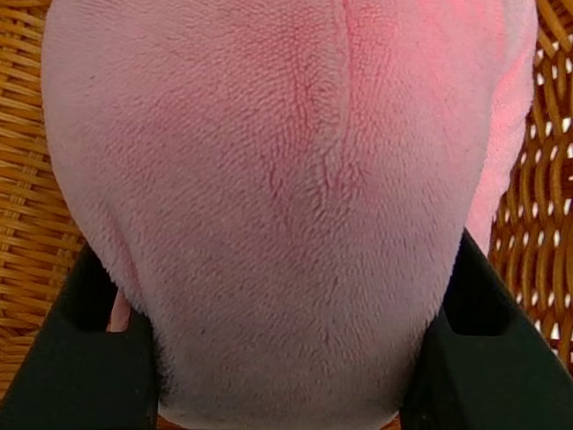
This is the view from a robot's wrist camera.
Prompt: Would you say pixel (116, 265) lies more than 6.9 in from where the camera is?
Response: No.

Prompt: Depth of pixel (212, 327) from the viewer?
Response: ~3.3 in.

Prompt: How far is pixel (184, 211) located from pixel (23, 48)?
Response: ~6.9 in.

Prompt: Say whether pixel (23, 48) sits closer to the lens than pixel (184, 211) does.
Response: No.

